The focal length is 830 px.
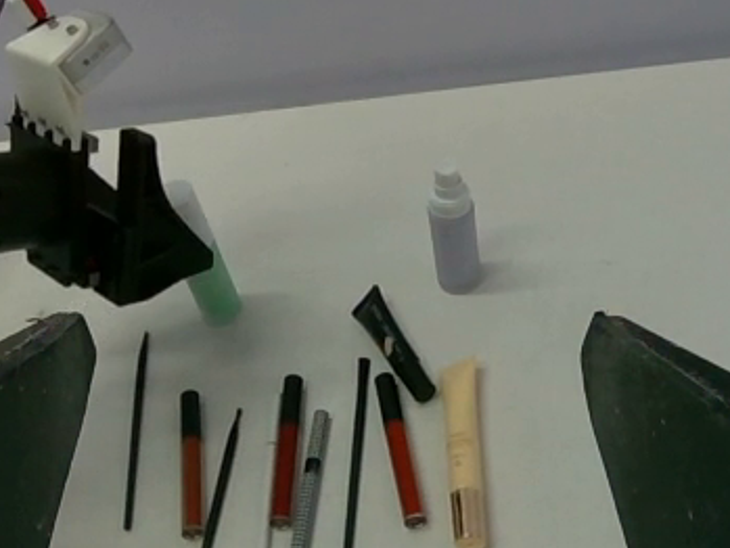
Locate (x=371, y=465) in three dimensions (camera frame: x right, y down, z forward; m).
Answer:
(0.003, 0.114, 0.503)

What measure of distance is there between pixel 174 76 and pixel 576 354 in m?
0.509

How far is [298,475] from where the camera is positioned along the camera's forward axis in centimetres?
50.7

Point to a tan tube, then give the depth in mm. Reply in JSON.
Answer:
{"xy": [465, 452], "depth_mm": 482}

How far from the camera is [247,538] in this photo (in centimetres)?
48.5

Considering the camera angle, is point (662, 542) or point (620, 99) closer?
point (662, 542)

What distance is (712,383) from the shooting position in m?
0.106

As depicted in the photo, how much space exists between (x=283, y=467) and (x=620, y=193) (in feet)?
1.057

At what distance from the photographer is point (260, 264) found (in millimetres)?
645

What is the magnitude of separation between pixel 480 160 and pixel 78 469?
15.25 inches

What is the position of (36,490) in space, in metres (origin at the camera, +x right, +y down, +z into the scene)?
(-0.049, 0.032, 0.124)

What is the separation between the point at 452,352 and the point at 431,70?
0.348m

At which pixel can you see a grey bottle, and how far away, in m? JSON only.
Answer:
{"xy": [454, 235], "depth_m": 0.547}

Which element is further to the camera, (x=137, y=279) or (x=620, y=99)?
(x=620, y=99)

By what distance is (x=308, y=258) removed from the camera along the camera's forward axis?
0.641 meters

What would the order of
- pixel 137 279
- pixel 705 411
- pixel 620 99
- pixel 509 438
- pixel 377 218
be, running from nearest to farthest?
pixel 705 411 → pixel 137 279 → pixel 509 438 → pixel 377 218 → pixel 620 99

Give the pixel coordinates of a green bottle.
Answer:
[208, 277]

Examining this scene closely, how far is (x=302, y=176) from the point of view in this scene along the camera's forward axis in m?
0.714

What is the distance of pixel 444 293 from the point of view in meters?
0.587

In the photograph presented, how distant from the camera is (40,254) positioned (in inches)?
17.99
